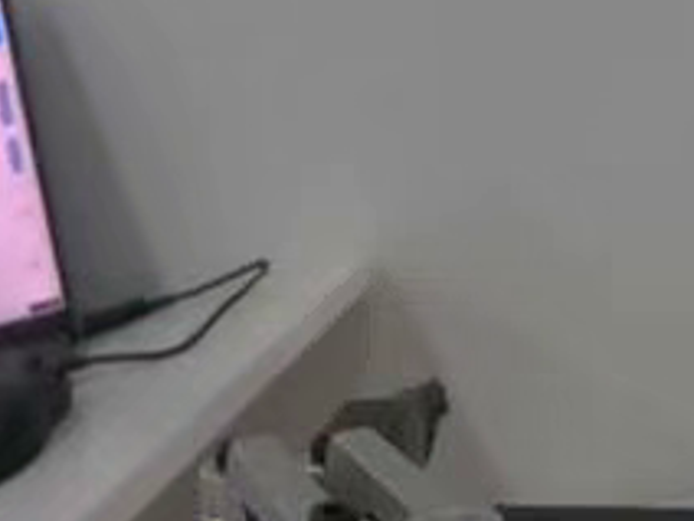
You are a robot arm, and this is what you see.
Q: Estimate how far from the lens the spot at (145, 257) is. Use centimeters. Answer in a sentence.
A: From where the picture was taken, the spot at (145, 257) is about 78.3 cm away.
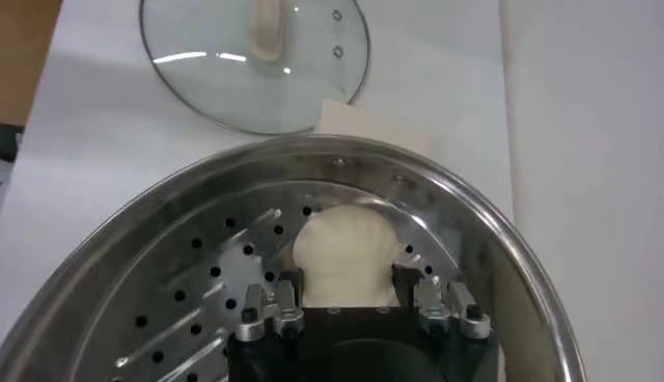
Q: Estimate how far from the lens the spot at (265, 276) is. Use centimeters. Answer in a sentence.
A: From where the picture was taken, the spot at (265, 276) is about 23.6 cm away.
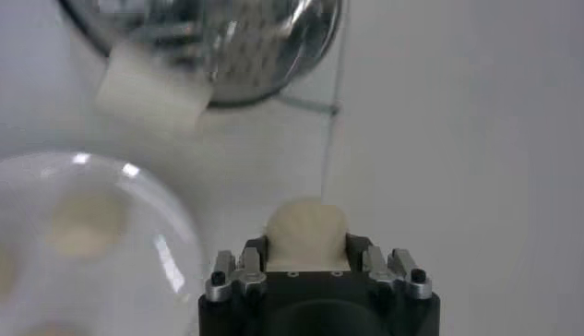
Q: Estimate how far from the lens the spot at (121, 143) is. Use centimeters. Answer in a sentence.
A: From where the picture was taken, the spot at (121, 143) is about 41.6 cm away.
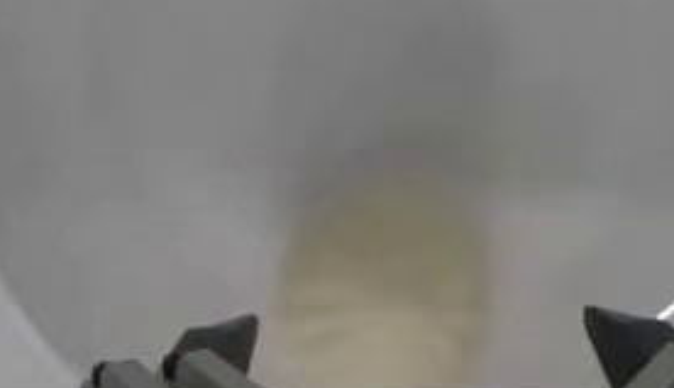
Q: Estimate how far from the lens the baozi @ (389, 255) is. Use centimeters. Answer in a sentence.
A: From where the picture was taken, the baozi @ (389, 255) is about 30.8 cm away.
